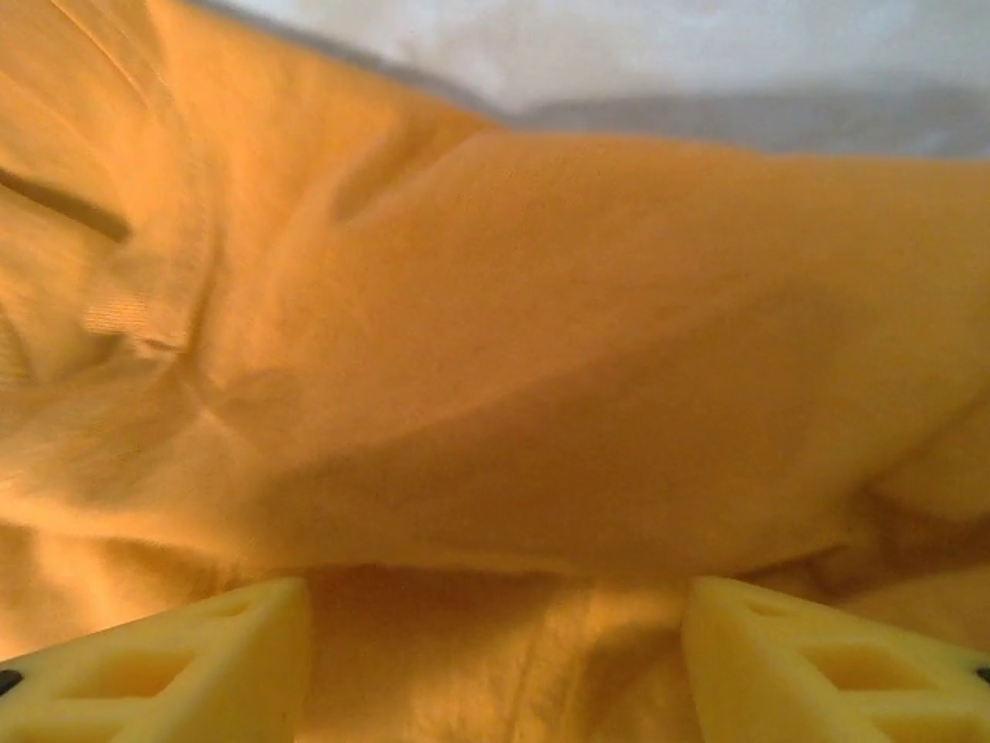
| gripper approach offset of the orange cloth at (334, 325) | 3.7 centimetres |
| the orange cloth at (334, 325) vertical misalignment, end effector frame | up by 3.2 centimetres |
